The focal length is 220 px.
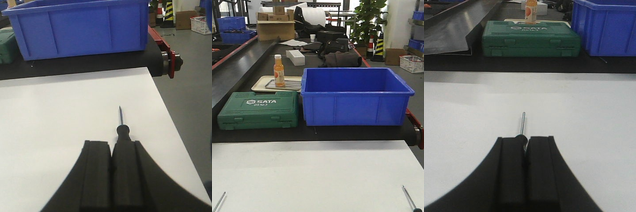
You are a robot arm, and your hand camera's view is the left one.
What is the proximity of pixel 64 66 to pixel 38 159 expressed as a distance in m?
0.44

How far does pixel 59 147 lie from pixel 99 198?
14.59 inches

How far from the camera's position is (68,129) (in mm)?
480

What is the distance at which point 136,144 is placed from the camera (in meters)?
0.11

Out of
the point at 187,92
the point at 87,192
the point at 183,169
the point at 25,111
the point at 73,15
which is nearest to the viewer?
the point at 87,192

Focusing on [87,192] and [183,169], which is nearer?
[87,192]

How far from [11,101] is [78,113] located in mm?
227

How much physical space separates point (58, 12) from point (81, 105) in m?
0.34

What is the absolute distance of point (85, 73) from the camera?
0.75 metres

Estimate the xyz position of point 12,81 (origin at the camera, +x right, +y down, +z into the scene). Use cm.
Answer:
(-31.7, -8.3, 75.4)

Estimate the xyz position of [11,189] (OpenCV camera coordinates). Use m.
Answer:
(-0.147, 0.130, 0.354)

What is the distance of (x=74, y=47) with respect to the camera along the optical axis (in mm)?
766

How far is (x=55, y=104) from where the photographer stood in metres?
0.58

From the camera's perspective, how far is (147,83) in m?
0.63

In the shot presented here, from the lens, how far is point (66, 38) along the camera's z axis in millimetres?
750

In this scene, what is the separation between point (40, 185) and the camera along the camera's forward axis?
354 mm

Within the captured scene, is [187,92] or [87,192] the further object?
[187,92]

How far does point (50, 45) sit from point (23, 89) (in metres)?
0.19

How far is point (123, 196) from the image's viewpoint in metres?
0.08

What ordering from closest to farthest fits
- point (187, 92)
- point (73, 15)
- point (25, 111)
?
point (25, 111) < point (73, 15) < point (187, 92)

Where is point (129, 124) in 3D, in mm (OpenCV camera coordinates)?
(51, 40, 467)

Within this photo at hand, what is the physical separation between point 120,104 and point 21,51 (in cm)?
44.9

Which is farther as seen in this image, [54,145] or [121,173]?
[54,145]
